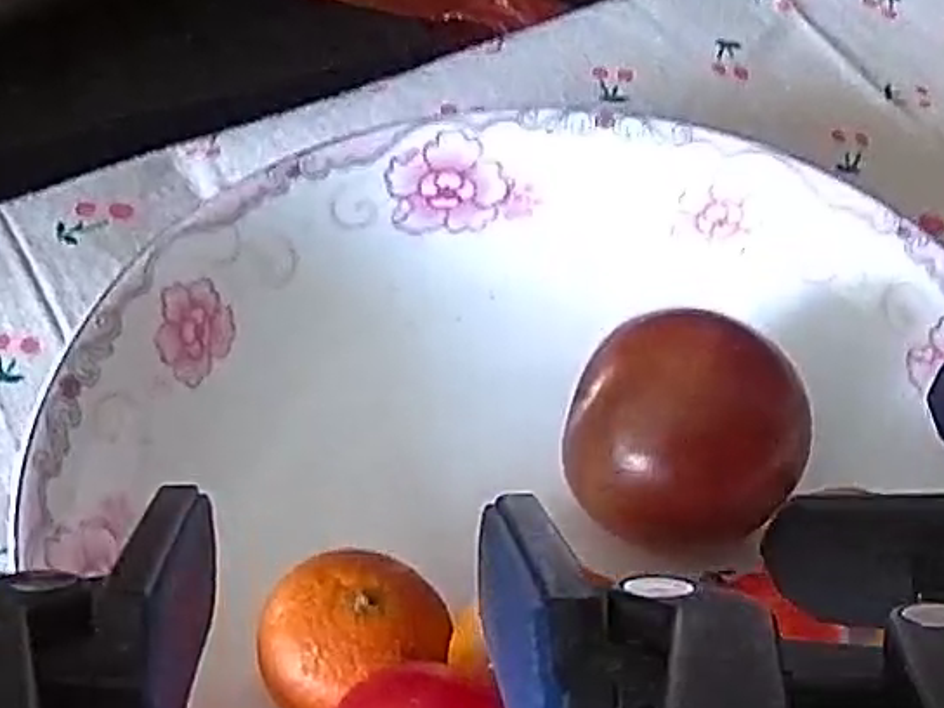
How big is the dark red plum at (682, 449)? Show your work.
Real size ~ 4.0 cm
Endpoints: (649, 550), (727, 316)
Size in the image = sqrt((727 - 649)**2 + (550 - 316)**2) = 247 px
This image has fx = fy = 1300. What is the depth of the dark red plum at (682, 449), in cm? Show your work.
Depth = focal length * real size / size in the image = 1300 * 4.0 / 247 = 21.1 cm
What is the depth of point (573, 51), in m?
0.309
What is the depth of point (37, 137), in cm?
35.0
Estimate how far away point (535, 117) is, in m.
0.260
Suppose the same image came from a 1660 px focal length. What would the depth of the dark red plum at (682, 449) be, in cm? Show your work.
Depth = focal length * real size / size in the image = 1660 * 4.0 / 247 = 26.9 cm
